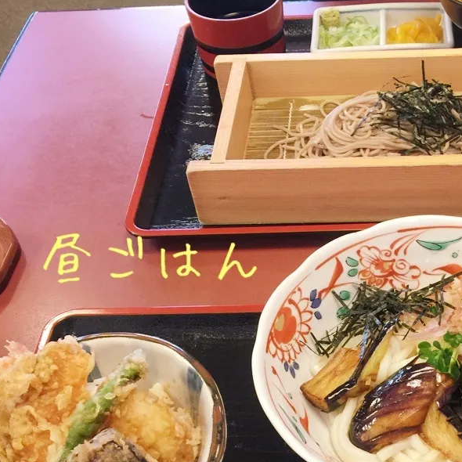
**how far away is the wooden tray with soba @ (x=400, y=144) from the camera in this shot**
73.2cm

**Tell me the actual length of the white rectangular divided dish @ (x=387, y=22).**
11.4cm

